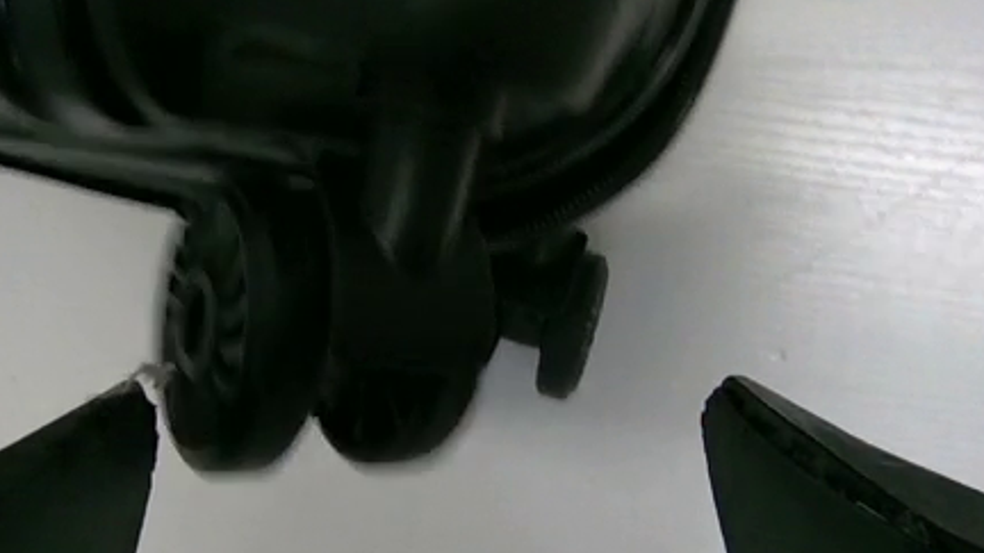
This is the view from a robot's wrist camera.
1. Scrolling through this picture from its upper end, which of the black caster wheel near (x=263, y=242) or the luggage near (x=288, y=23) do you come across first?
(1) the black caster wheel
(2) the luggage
2
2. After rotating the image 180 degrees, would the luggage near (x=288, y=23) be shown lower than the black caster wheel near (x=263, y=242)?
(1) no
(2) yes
2
